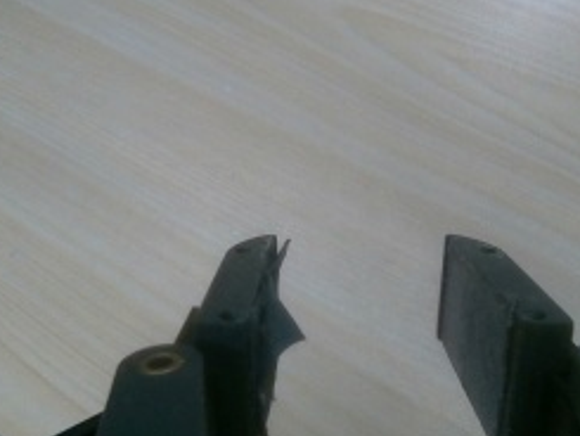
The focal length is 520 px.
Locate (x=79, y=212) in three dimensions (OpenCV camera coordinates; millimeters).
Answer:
(-78, -2, 196)

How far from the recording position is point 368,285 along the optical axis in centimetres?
17.3

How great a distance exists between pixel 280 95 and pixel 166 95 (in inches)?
1.83

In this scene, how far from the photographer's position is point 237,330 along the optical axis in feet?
0.239

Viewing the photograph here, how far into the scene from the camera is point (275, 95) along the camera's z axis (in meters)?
0.208

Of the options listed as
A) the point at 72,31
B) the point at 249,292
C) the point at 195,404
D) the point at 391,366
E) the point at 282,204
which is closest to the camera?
the point at 195,404

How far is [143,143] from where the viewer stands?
0.205m

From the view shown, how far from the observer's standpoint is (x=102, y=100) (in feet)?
0.707

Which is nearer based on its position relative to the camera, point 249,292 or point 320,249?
point 249,292

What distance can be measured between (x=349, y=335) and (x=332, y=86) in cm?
9.9

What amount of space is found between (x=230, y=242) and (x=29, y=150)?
9.3 cm

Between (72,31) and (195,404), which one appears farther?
(72,31)

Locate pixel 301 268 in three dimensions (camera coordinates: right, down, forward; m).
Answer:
(0.004, 0.018, 0.177)

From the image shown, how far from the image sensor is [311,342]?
16.7cm

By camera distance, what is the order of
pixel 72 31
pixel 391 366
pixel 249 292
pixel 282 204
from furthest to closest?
pixel 72 31 > pixel 282 204 > pixel 391 366 > pixel 249 292

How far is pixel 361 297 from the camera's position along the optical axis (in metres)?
0.171

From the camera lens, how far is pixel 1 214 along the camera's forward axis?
7.83 inches

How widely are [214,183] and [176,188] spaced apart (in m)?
0.014

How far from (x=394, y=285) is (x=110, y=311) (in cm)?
9.8

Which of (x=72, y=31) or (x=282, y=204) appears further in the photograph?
(x=72, y=31)

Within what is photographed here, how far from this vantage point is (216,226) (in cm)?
18.8

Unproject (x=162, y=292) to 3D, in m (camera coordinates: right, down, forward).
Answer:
(-0.044, 0.026, 0.180)
